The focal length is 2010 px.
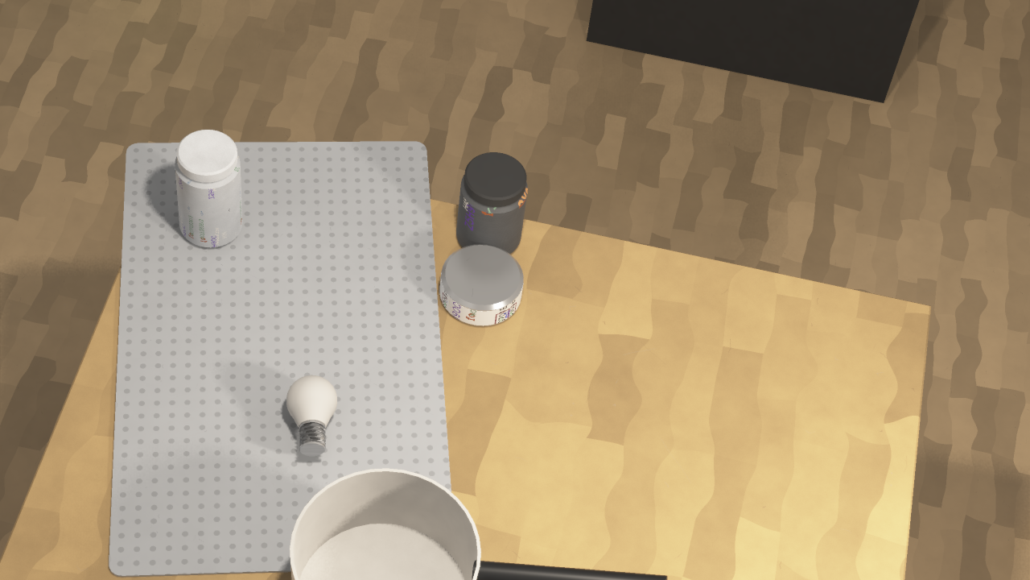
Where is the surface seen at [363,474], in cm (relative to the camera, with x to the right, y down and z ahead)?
(-13.9, 16.9, 183.8)

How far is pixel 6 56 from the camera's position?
3.072 metres

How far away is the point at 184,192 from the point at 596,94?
3.982ft

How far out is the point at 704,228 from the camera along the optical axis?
298.9 centimetres

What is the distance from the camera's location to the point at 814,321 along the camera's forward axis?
210.6 cm

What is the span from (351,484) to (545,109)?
1.353m

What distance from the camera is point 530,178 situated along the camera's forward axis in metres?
3.018

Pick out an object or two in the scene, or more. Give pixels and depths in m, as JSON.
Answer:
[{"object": "bulb", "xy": [311, 412], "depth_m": 1.935}, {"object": "can", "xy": [481, 284], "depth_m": 2.053}]

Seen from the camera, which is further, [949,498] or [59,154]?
[59,154]

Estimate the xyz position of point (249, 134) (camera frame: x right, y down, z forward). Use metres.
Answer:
(-0.399, -0.233, 3.021)

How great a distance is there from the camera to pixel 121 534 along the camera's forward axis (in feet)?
6.184

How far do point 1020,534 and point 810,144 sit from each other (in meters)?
0.713

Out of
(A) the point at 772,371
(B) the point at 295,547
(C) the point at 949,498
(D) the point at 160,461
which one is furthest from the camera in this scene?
(C) the point at 949,498

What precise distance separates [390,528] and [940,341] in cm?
124.3

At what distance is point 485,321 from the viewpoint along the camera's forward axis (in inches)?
80.91

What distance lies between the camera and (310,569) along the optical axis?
187.5 cm

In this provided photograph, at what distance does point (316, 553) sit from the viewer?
6.187ft

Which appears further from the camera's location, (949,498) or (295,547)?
(949,498)
